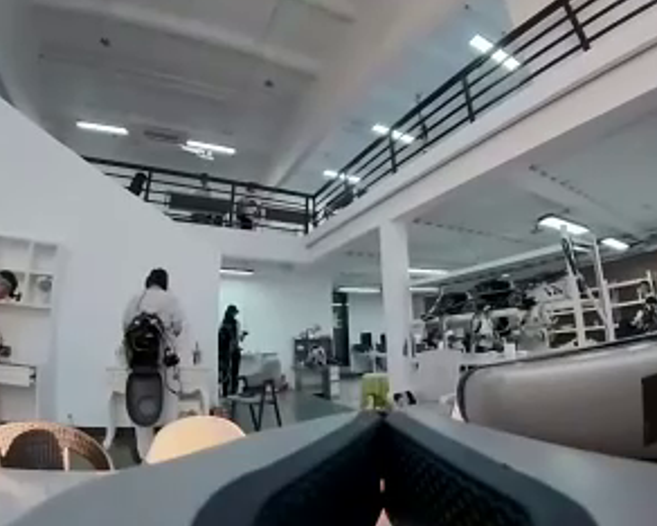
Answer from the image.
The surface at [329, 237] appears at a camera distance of 531 centimetres.
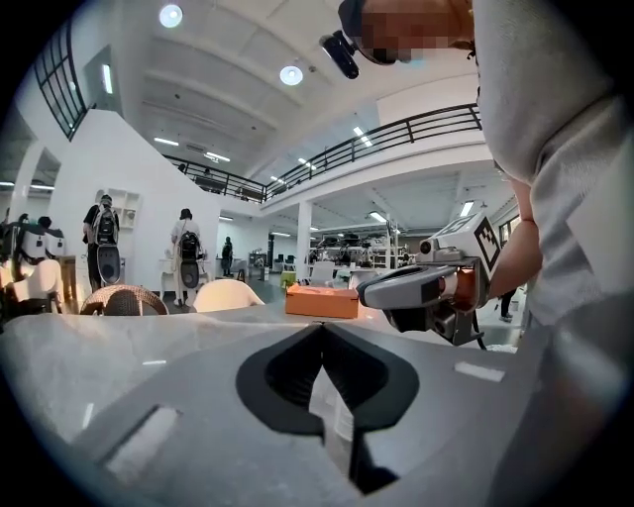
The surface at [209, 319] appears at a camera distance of 35 centimetres.
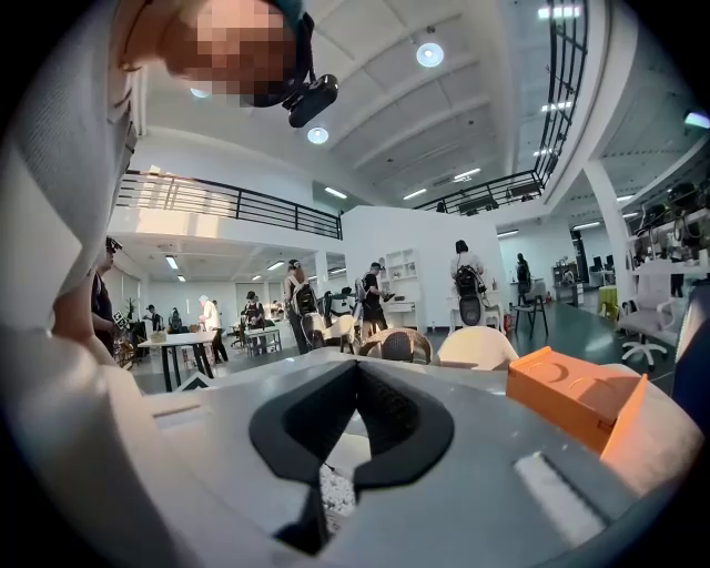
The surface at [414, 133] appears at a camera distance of 429 centimetres.
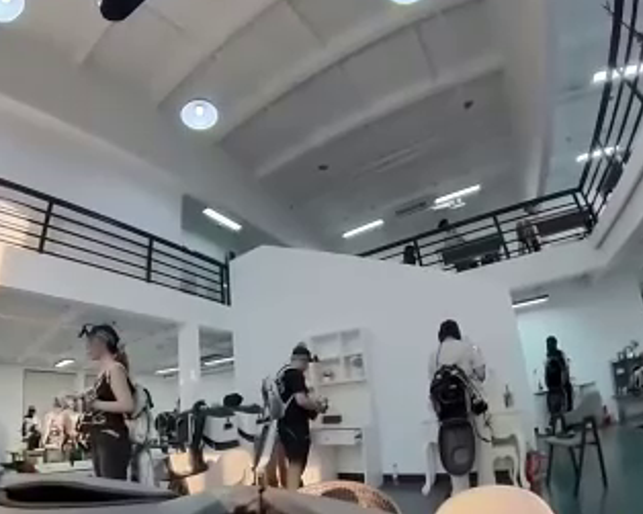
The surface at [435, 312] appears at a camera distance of 340 centimetres.
